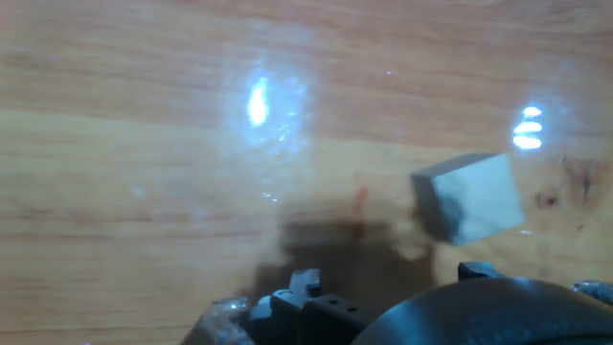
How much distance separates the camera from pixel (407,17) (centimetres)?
39.3
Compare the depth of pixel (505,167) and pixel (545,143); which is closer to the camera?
pixel (505,167)
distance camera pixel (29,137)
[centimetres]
36.4
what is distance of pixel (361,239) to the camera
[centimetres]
39.5
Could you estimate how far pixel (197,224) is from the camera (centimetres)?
38.0
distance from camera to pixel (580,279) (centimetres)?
41.8
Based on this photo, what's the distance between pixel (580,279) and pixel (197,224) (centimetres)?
36.5
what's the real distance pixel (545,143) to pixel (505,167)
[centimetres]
9.9
